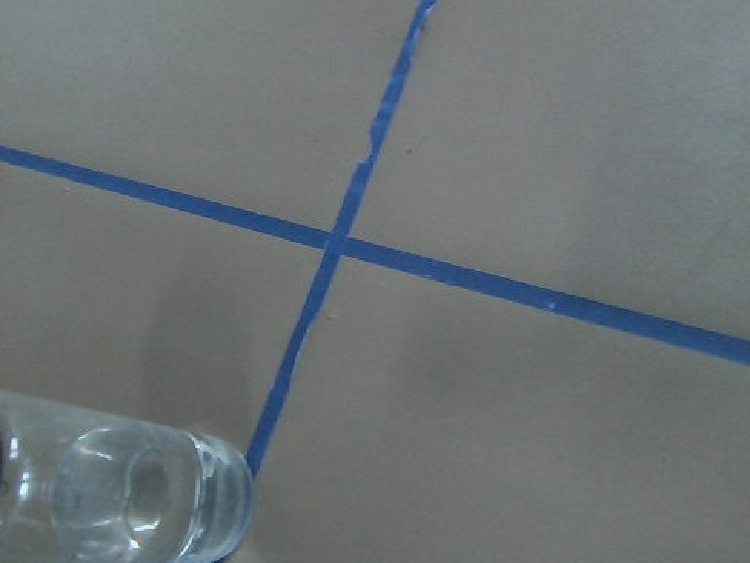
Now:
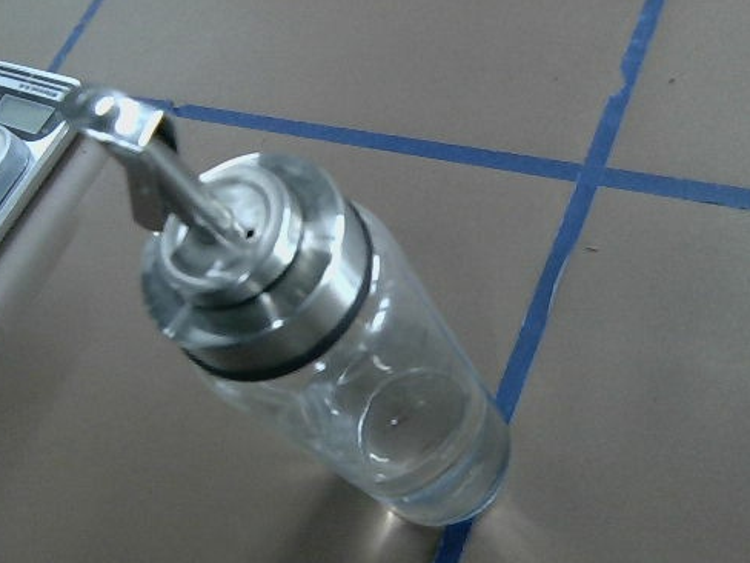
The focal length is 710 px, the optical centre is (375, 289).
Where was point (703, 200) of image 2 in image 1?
[421, 275]
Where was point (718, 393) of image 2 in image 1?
[412, 454]
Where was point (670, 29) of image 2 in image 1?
[415, 95]
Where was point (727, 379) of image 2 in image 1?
[420, 442]
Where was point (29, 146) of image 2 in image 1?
out of view
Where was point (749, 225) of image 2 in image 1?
[454, 300]
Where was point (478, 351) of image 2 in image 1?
[236, 410]
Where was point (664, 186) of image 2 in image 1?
[393, 259]
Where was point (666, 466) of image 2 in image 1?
[367, 517]
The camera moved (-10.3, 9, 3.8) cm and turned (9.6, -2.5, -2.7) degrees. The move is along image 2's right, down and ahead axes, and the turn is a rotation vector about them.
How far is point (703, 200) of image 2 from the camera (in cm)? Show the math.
Match in image 1: (421, 275)
Lens distortion: small
Without the rotation = (421, 275) rotated by (-9.6, 2.5, 2.7) degrees = (451, 398)
Disparity in x = 451 - 703 = -252 px
Pixels from centre = 451 - 375 = 76 px
Depth = (focal length * move right - pixels from centre * move ahead) / disparity = (710 * (-10.3) - 76 * 3.8) / (-252) = (-7313 - 288.8) / (-252) = -7601.8 / (-252) = 30.2 cm
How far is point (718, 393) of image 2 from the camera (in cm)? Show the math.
Match in image 1: (412, 454)
Lens distortion: small
Without the rotation = (412, 454) rotated by (-9.6, 2.5, 2.7) degrees = (435, 589)
Disparity in x = 435 - 718 = -283 px
Pixels from centre = 435 - 375 = 60 px
Depth = (focal length * move right - pixels from centre * move ahead) / disparity = (710 * (-10.3) - 60 * 3.8) / (-283) = (-7313 - 228) / (-283) = -7541 / (-283) = 26.6 cm
